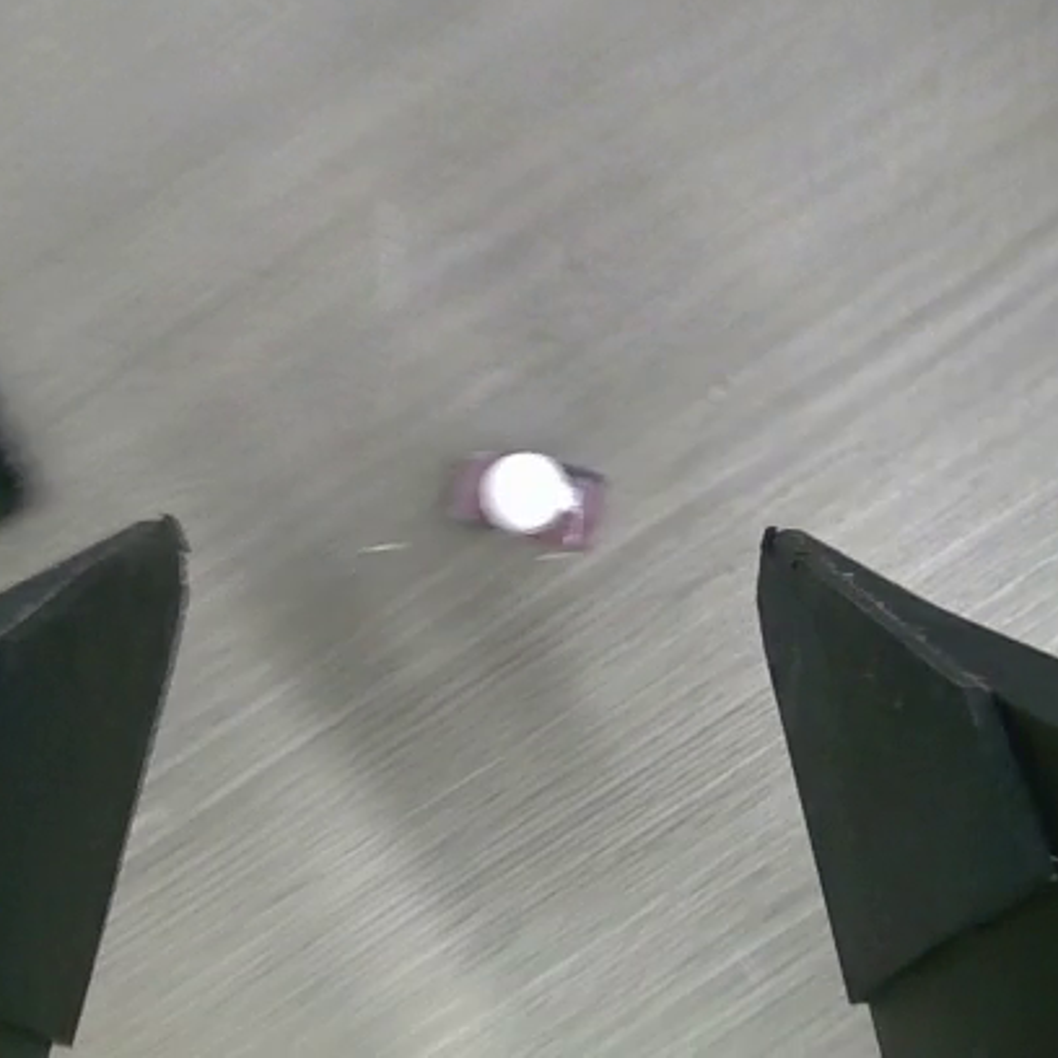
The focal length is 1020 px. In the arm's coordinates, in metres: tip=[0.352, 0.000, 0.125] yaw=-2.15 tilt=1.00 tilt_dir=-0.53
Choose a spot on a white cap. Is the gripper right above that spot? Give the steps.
White cap: at (527, 493)
Going straight down, the gripper lands at: (503, 557)
Offset right in the image ≈ 0.007 m
Offset up in the image ≈ 0.014 m
Image right, in the arm's axes = (cos(yaw), sin(yaw)) = (cos(-2.15), sin(-2.15)) = (-0.547, -0.837)
Image up, in the arm's axes = (-sin(yaw), cos(yaw)) = (0.837, -0.547)
Move = offset right · image right + offset up · image up = 0.007 · (-0.547, -0.837) + 0.014 · (0.837, -0.547) = (0.008, -0.014) m
Goal = tip + move = (0.352, 0.000) + (0.008, -0.014) = (0.360, -0.014) m
Distance to move = √(0.008² + (-0.014)²) = 0.016 m
Lined up (within 0.02 m)? 0.016 < 0.02, so yes
